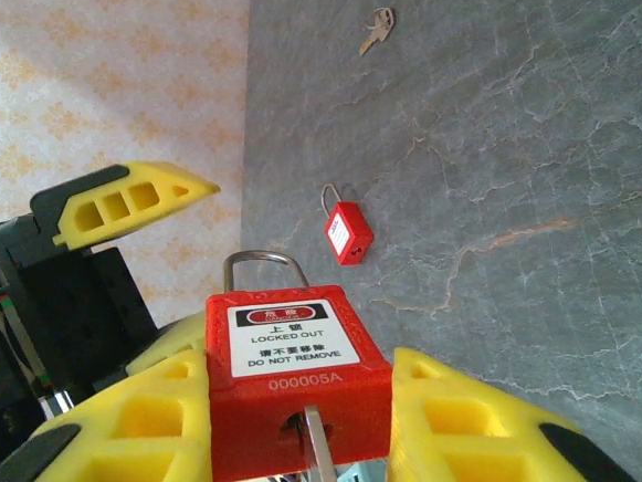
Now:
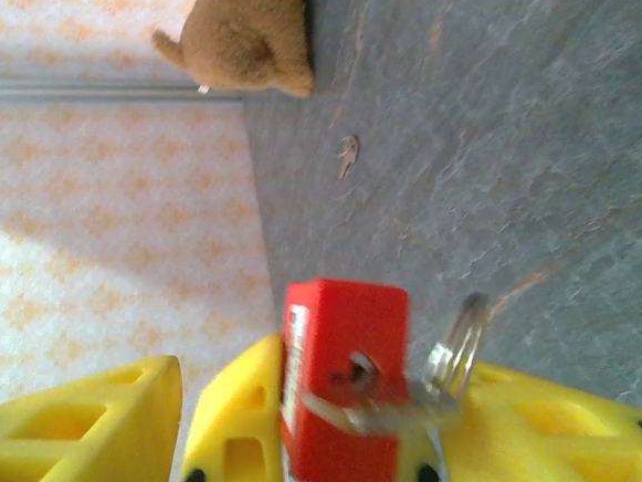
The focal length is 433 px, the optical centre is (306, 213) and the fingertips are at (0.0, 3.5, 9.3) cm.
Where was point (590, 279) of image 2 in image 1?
[621, 243]
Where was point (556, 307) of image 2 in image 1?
[569, 258]
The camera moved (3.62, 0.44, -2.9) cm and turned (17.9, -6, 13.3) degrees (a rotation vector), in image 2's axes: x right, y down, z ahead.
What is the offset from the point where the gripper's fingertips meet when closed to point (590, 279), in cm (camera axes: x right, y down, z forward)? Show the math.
In image 1: (621, 243)
Lens distortion: small
With the camera's turn undone = (621, 243) rotated by (-17.9, 6, -13.3) degrees = (729, 302)
Shift in x = 729 - 590 = 139 px
Pixels from centre = 729 - 306 = 423 px
Depth = (focal length * move right - pixels from centre * move ahead) / shift = (433 * 3.62 - 423 * (-2.9)) / 139 = (1567.46 - (-1226.7)) / 139 = 2794.16 / 139 = 20.1 cm
Right of the camera ~ 13.4 cm
Down from the camera ~ 3.1 cm
From the fingertips = (right, down, depth) - fingertips = (13.4, 3.1, 20.1) - (0.0, 3.5, 9.3) = (13.4, -0.4, 10.8) cm
Between the fingers? no
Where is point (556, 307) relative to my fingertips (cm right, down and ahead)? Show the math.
In image 1: (569, 258)
Lens distortion: small
With the camera's turn undone = (569, 258) rotated by (-17.9, 6, -13.3) degrees = (677, 333)
Shift in x = 677 - 556 = 121 px
Pixels from centre = 677 - 306 = 371 px
Depth = (focal length * move right - pixels from centre * move ahead) / shift = (433 * 3.62 - 371 * (-2.9)) / 121 = (1567.46 - (-1075.9)) / 121 = 2643.36 / 121 = 21.8 cm
Right of the camera ~ 12.7 cm
Down from the camera ~ 4.8 cm
From the fingertips = (right, down, depth) - fingertips = (12.7, 4.8, 21.8) - (0.0, 3.5, 9.3) = (12.7, 1.3, 12.5) cm
Between the fingers? no
